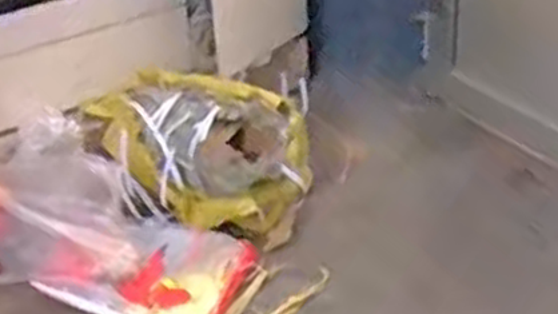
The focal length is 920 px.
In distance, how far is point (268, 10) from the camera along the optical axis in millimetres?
1846

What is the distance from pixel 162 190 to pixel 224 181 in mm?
122

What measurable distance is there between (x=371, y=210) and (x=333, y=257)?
0.11m

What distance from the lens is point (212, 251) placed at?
1.48 meters

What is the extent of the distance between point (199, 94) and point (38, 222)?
35.5 cm

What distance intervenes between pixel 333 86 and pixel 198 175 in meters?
0.59

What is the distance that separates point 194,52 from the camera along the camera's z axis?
1739mm

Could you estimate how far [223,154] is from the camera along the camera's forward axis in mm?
1504

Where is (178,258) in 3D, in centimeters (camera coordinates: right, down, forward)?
(-16.1, 16.2, 146.3)

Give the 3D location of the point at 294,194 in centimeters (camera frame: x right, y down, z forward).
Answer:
(2.7, 6.5, 160.7)

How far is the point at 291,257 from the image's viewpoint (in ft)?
4.88

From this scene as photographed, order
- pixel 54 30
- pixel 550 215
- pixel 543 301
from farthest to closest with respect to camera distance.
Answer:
pixel 54 30, pixel 550 215, pixel 543 301

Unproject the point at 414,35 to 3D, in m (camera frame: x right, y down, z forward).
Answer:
(0.287, -0.257, 1.952)

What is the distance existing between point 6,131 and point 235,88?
40.3 cm

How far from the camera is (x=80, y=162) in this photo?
4.812 ft

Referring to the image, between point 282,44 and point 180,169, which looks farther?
point 282,44

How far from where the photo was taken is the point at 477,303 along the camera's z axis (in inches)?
50.92

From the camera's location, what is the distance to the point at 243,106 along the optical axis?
1.56 m

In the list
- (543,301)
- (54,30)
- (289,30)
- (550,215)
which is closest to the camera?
(543,301)

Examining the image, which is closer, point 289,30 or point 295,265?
point 295,265

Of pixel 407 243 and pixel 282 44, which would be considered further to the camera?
pixel 282 44

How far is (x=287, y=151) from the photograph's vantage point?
154.8cm

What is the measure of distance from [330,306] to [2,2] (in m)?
0.76
